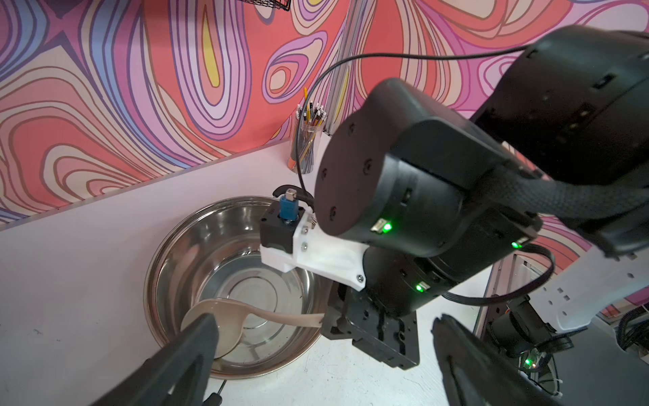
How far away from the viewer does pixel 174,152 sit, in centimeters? About 56.8 cm.
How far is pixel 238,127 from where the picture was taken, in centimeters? Approximately 66.9 cm.
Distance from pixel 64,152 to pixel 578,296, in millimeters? roughly 858 mm
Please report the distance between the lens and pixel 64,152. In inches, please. Roughly 16.4 in from the viewpoint.
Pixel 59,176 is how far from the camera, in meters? I'd say 0.428 m.
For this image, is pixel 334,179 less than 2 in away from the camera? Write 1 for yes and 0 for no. 0
